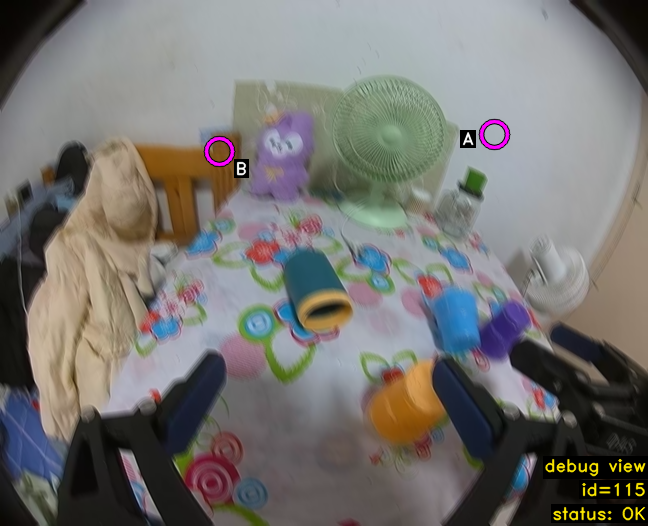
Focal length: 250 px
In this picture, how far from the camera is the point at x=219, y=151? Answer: I'd estimate 527 millimeters.
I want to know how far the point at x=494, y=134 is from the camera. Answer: Estimated at 512 millimeters.
